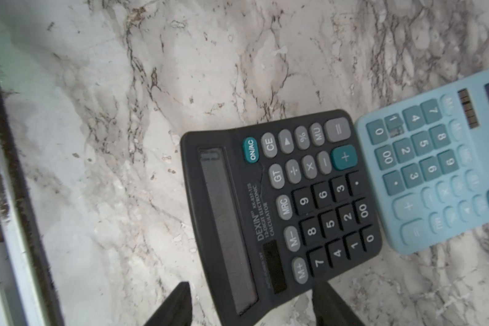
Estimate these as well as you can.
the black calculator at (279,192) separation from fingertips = 70 mm
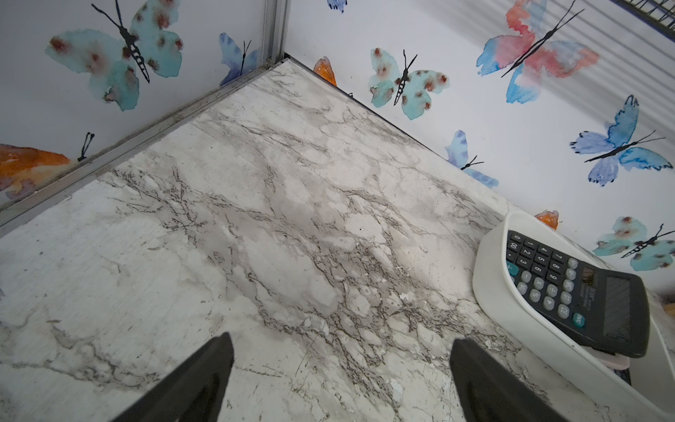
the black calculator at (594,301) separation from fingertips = 353 mm
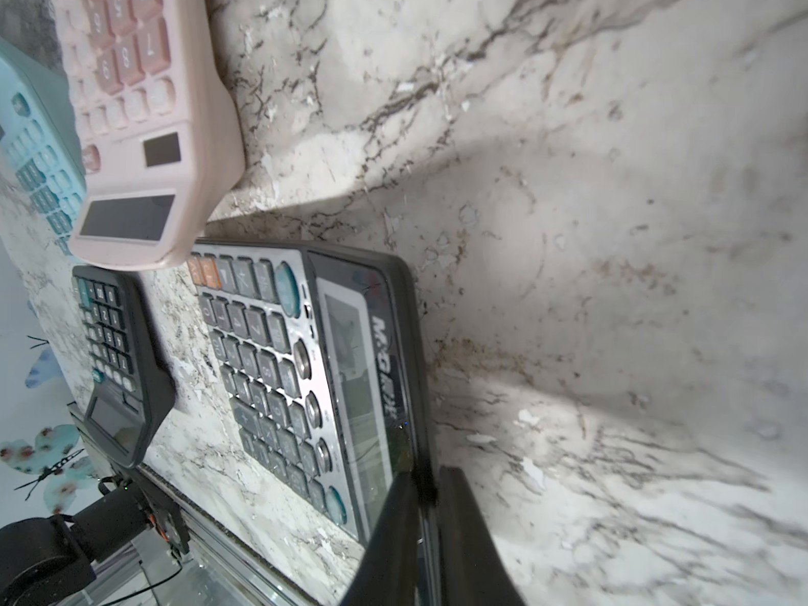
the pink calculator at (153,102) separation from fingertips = 163 mm
